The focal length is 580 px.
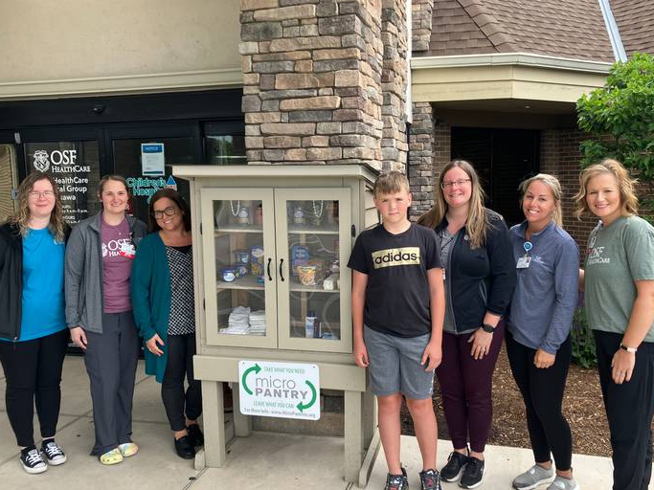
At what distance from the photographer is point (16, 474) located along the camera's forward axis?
12.5ft

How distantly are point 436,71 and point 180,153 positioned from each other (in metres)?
3.52

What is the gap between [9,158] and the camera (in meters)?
6.36

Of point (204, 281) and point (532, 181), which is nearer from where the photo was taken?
point (532, 181)

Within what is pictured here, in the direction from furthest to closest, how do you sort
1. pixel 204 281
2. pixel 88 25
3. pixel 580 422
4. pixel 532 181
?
pixel 88 25
pixel 580 422
pixel 204 281
pixel 532 181

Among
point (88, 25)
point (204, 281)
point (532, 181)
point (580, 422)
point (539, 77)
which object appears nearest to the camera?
point (532, 181)

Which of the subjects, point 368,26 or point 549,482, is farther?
point 368,26

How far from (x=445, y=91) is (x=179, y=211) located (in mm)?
4719

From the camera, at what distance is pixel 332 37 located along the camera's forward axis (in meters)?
3.96

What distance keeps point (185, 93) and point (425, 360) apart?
12.4 feet

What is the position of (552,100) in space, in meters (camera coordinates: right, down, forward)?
(2.97, -1.90, 7.63)

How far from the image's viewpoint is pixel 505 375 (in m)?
5.47

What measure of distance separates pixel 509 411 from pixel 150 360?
9.20 feet

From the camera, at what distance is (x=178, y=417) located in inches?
156

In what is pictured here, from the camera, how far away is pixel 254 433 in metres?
4.32

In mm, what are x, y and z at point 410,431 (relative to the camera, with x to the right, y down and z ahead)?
(626, 1399, 4337)

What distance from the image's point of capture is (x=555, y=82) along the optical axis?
756 centimetres

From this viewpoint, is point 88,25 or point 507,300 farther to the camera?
point 88,25

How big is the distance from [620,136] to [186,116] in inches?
175

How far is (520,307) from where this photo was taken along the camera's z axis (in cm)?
319

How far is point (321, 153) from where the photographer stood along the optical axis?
13.2 feet

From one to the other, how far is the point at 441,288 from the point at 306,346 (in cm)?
96

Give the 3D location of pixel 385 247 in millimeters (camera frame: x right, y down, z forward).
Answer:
(316, 13, 3145)
